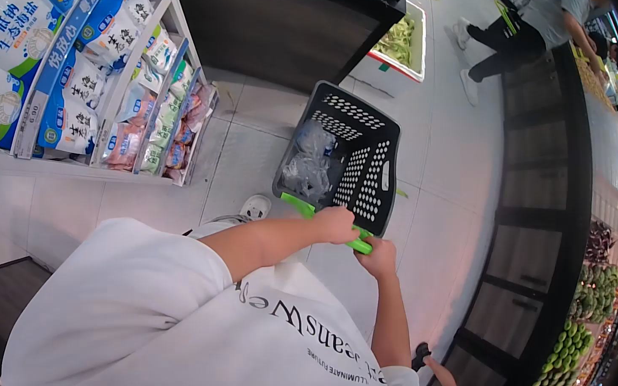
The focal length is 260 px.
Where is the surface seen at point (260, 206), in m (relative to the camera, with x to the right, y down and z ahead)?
(-0.235, 0.066, 1.249)

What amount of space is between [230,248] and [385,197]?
0.72 metres

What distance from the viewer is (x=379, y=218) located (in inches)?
33.86

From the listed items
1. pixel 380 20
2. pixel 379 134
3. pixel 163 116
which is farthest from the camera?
pixel 379 134

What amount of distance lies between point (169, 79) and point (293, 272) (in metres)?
0.68

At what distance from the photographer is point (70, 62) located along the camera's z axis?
282mm

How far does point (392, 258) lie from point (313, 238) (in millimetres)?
211

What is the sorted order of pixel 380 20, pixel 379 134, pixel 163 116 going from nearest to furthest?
pixel 380 20 → pixel 163 116 → pixel 379 134

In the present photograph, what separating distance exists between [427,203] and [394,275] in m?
1.24

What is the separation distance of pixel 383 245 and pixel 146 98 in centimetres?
71.5

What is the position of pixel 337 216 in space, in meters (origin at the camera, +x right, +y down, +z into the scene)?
(0.057, 0.045, 0.514)

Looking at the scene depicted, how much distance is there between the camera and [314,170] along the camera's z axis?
1028mm

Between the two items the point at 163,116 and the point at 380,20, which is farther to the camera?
the point at 163,116

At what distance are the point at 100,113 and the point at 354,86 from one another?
1.33 m

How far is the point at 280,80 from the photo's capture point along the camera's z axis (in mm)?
1388

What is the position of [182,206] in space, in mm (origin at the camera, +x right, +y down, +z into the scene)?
(-633, 71, 1205)

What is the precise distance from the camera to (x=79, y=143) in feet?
1.16

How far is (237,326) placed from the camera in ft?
0.51

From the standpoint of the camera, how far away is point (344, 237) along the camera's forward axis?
1.652 feet

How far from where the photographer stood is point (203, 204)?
125.1 centimetres

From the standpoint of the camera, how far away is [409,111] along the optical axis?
61.16 inches

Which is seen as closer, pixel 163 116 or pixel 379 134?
pixel 163 116
